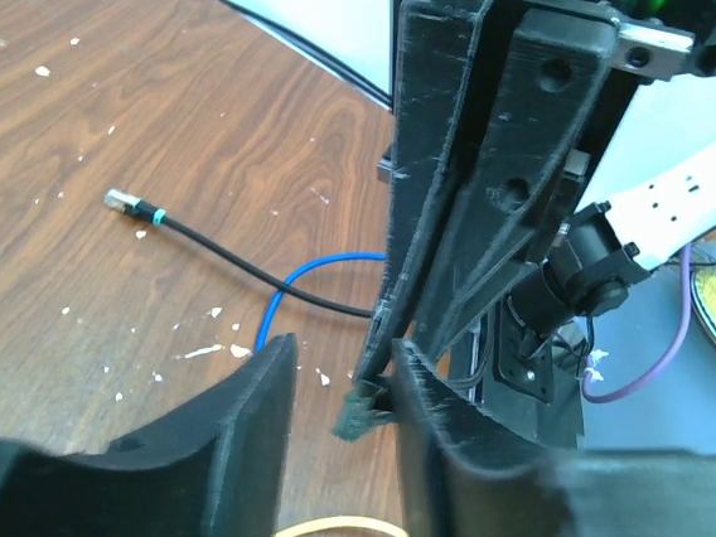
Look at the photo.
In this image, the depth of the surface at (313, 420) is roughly 36cm.
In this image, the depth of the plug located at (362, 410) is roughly 16cm.
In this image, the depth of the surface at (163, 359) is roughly 33cm.
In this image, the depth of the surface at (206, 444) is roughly 7cm.
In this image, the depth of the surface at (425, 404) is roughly 9cm.
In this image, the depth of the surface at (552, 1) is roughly 12cm.
